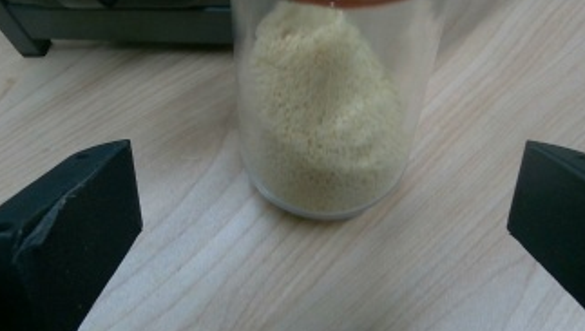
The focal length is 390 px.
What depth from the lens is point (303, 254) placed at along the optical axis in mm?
143

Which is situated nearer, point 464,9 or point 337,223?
point 337,223

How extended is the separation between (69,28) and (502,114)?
0.678ft

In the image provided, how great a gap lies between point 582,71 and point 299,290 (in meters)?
0.175

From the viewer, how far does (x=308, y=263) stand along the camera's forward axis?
0.464 ft

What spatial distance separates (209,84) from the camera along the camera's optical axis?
190 millimetres

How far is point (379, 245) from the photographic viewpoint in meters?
0.144

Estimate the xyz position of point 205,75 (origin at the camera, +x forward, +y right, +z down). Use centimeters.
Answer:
(19.3, -4.3, -4.5)

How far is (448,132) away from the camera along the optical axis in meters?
0.170

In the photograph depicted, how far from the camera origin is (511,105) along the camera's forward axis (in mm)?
179

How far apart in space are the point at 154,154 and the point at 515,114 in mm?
160

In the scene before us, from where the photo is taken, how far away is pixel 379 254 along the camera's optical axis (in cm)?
14.3

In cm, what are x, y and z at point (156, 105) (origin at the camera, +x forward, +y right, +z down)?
(18.3, -6.3, -2.8)

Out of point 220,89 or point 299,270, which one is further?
point 220,89

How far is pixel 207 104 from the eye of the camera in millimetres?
183
